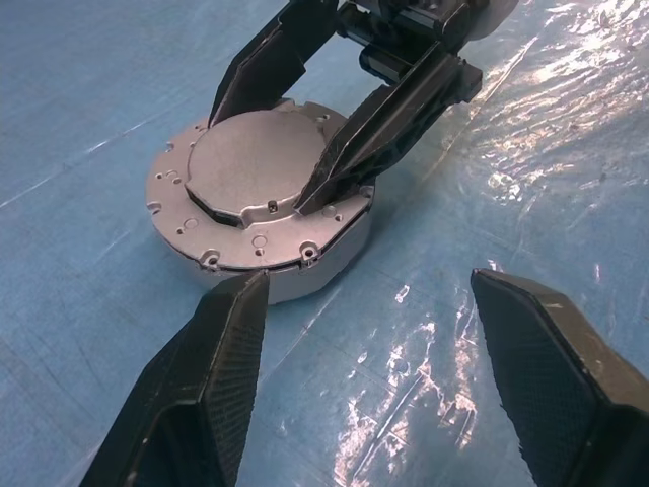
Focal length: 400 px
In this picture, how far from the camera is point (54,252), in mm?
It's 188 mm away.
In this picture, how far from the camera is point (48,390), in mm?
It's 151 mm away.
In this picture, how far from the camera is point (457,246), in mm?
It's 188 mm away.
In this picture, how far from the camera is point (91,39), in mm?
It's 309 mm away.
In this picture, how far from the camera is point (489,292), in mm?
It's 96 mm away.
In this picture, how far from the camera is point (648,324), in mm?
It's 160 mm away.
